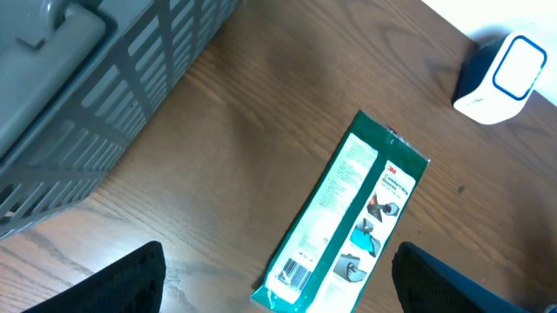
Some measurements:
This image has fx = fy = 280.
In this picture, the green package located at (325, 259) is positioned, with respect to the grey basket located at (66, 147), to the right.
the green package located at (325, 259) is the destination; in depth from the camera, the grey basket located at (66, 147) goes farther
Considering only the image's vertical axis, the way the grey basket located at (66, 147) lies from the green package located at (325, 259) is up.
